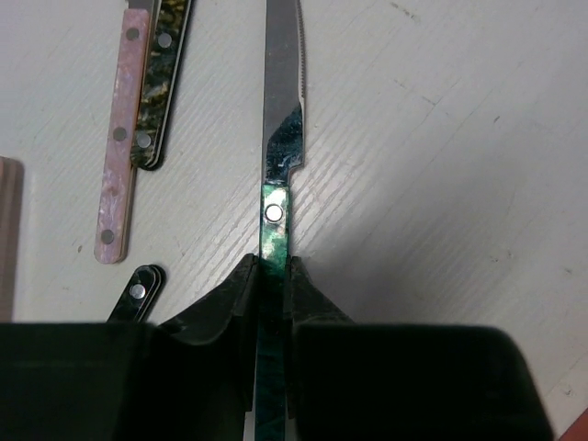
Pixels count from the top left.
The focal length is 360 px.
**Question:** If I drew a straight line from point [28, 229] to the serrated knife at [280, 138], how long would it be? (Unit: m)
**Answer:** 0.126

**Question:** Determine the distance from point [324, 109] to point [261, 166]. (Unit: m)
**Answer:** 0.037

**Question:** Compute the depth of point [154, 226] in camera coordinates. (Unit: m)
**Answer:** 0.162

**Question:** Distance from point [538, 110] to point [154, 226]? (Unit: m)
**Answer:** 0.171

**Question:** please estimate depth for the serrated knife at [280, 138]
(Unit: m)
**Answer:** 0.151

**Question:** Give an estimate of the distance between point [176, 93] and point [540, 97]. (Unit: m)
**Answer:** 0.156

